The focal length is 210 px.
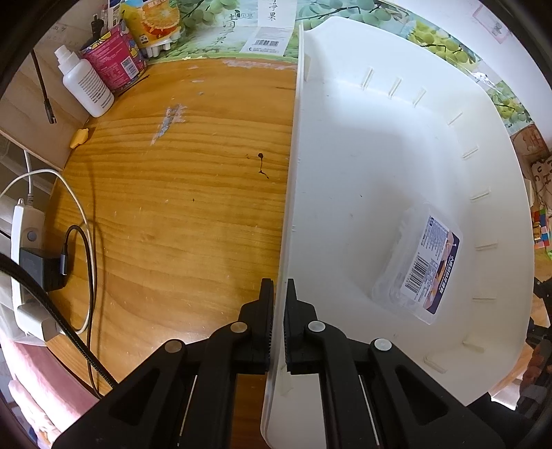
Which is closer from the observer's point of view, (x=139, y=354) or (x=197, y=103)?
(x=139, y=354)

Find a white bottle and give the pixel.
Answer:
(86, 83)

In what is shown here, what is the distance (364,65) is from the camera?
0.537 feet

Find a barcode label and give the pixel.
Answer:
[419,266]

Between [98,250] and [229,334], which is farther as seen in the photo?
[98,250]

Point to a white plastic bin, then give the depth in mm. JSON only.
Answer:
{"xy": [379, 145], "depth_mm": 179}

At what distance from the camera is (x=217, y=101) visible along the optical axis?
191mm

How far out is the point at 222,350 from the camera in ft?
0.201

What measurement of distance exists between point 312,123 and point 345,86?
0.260 feet

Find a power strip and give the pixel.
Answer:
[27, 223]

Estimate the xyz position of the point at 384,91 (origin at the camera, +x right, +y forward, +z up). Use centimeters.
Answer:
(12.9, 18.8, 16.6)

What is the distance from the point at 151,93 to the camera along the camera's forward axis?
19.5 centimetres

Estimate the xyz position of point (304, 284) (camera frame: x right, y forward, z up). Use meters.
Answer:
(0.021, 0.153, -0.040)

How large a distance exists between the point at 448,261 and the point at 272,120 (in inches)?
8.32

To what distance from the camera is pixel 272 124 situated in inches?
7.32

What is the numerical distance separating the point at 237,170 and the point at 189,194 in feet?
0.151

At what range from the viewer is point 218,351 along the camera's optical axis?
0.198 ft

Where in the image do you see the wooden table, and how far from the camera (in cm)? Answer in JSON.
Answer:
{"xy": [179, 193], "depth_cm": 17.1}

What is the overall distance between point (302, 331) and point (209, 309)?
10.5 centimetres

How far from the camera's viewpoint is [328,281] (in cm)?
15.4

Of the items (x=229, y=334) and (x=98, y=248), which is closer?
(x=229, y=334)

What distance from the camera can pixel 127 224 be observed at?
0.164 metres
